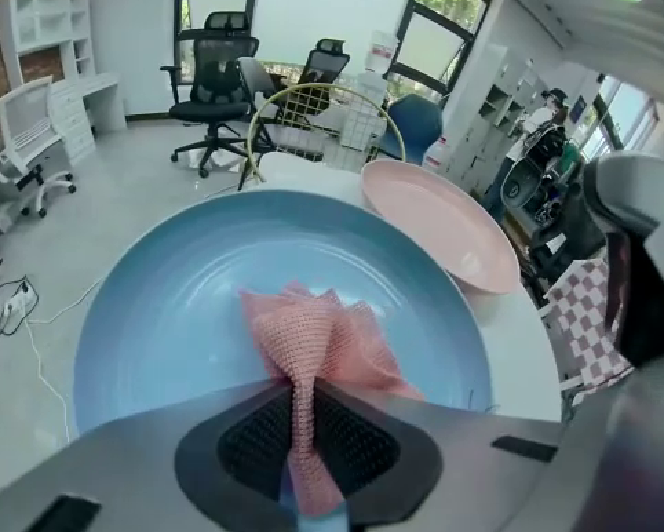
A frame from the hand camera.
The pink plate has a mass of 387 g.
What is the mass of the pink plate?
387 g

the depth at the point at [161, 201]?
100.8cm

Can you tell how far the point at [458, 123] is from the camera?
209.2cm

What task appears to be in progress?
Wiping a plate with a cloth

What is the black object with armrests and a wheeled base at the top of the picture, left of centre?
An office chair

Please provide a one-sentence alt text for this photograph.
A gripper holds a pink cloth over a blue plate, with a pink plate nearby and office chairs in the background.

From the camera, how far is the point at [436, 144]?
215.6cm

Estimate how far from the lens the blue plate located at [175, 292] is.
9.6cm

